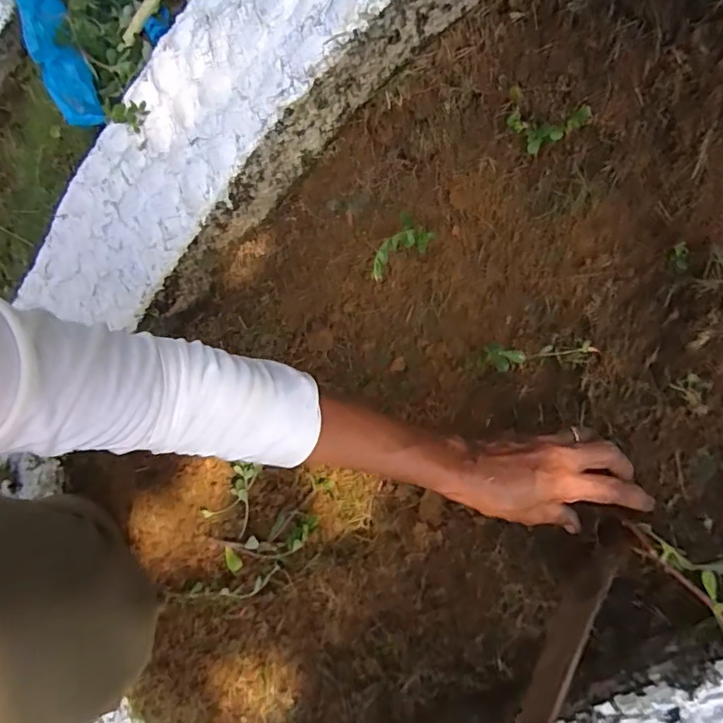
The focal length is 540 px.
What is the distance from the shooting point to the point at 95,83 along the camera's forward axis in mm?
555

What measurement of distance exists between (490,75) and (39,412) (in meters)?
0.459

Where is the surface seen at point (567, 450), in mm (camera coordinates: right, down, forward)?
(161, 66, 441)

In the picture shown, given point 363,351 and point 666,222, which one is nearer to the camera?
point 666,222

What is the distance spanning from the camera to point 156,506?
25.84 inches

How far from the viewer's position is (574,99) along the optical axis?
1.535ft

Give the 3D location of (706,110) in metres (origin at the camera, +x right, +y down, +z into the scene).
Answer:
(0.276, -0.203, 0.421)

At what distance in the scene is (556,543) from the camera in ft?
1.668

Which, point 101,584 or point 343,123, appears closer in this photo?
point 101,584

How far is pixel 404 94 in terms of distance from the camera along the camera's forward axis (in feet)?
1.630

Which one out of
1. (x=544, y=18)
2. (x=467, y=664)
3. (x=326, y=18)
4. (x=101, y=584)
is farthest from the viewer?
(x=467, y=664)

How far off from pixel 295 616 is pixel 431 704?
16.2cm

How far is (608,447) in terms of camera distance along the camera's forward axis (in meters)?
0.444

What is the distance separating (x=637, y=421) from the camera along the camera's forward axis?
47.5 cm

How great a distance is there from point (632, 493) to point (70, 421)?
1.317 ft

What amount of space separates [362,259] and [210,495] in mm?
328

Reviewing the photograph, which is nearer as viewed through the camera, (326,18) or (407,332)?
(326,18)

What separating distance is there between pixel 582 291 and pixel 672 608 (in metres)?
0.261

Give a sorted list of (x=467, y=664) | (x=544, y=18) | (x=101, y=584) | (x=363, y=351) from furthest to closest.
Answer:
(x=363, y=351) > (x=467, y=664) > (x=544, y=18) > (x=101, y=584)

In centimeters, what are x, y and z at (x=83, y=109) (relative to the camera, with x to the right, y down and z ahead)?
(-31.0, -28.2, 56.7)

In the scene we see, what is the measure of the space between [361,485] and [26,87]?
0.695 metres

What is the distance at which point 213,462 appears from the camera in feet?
2.189

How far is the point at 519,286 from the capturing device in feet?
1.823
